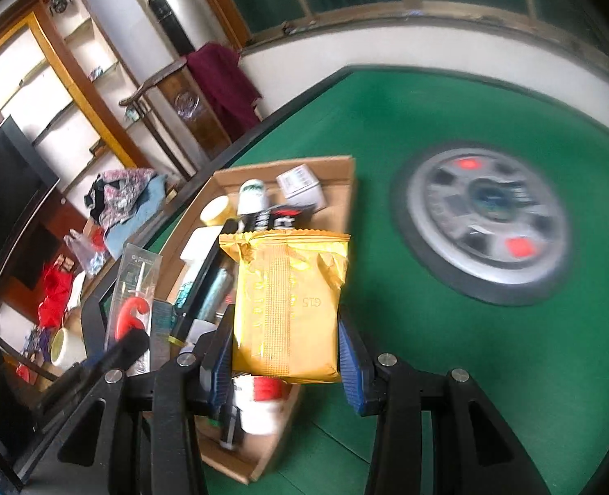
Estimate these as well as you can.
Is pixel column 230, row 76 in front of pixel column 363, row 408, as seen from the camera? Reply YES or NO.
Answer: NO.
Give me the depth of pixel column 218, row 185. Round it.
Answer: 0.33 metres.
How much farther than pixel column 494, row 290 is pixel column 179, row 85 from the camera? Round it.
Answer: 0.61 metres.
